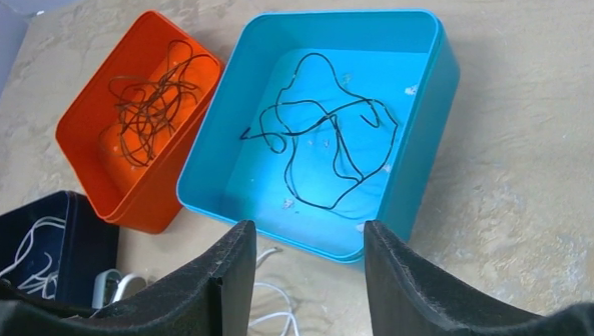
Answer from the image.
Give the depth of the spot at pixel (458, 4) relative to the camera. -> about 35.9 cm
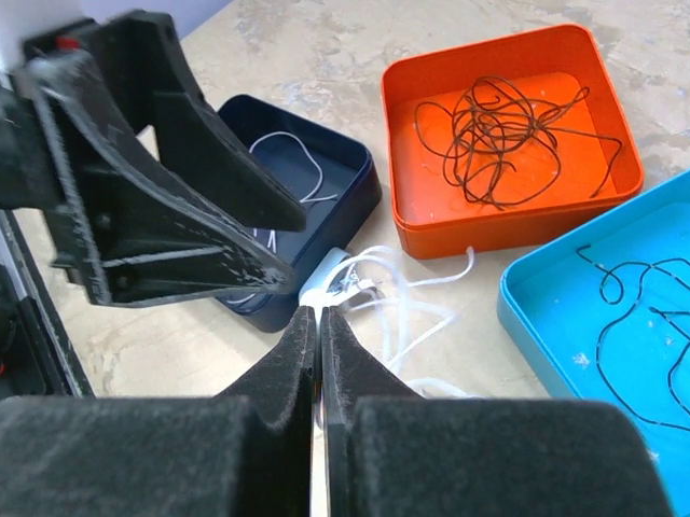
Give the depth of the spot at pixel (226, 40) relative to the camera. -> about 62.0 cm
